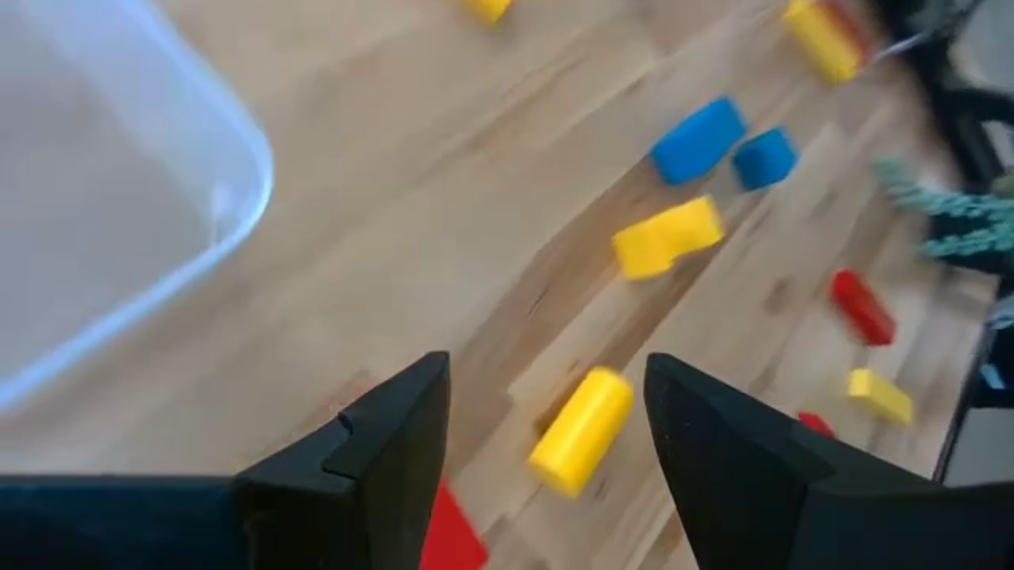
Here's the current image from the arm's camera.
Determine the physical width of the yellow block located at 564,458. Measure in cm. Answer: 2.9 cm
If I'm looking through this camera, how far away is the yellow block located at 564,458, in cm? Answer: 24.9 cm
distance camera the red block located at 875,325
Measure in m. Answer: 0.437 m
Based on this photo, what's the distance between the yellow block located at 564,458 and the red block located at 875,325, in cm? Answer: 34.8 cm
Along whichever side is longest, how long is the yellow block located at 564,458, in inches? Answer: 2.7 in
